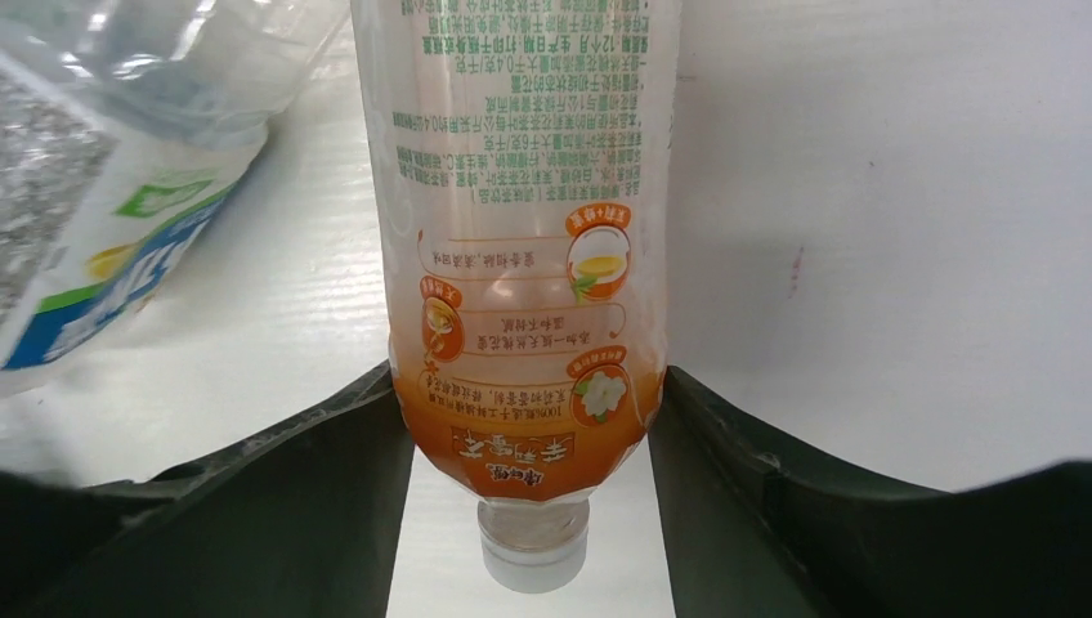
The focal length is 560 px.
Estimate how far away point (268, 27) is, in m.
0.142
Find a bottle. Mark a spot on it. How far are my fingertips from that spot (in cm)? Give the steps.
Where the fingertips would meet: pixel (532, 375), depth ≈ 14.9 cm
Bottle: pixel (517, 86), depth ≈ 8.1 cm
Forward = object depth − fingertip depth = 8.1 − 14.9 = -6.8 cm
Right of the fingertips ≈ -0.1 cm
Down from the fingertips ≈ -5.0 cm
Distance = √(forward² + right² + down²) = √((-6.8)² + (-0.1)² + (-5.0)²) = 8.4 cm
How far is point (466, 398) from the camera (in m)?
0.098
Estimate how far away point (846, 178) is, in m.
0.160
